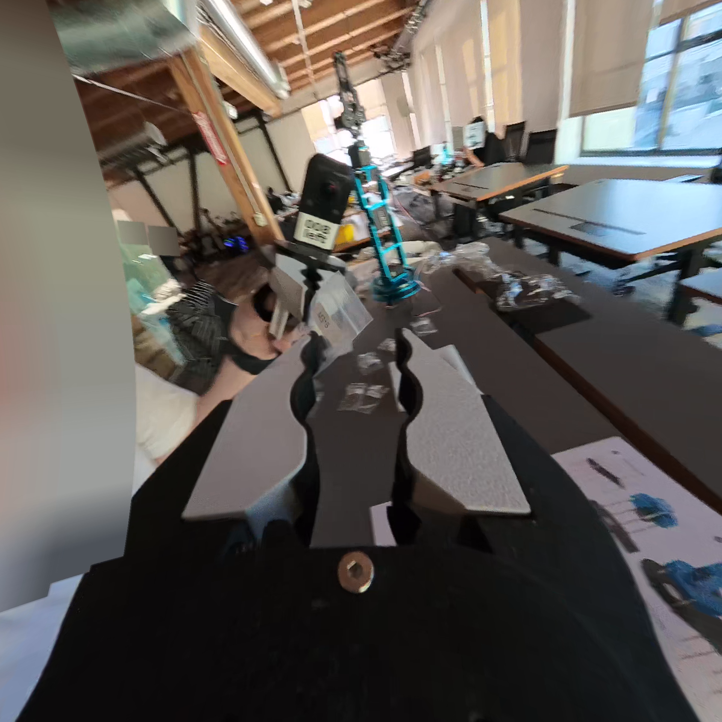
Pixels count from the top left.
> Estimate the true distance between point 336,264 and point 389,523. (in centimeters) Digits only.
28.0
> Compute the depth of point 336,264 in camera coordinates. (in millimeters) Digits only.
293
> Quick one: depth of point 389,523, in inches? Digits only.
13.1
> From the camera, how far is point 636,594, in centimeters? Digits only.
5.1
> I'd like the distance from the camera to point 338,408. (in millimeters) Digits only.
513
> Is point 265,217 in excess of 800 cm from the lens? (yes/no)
no
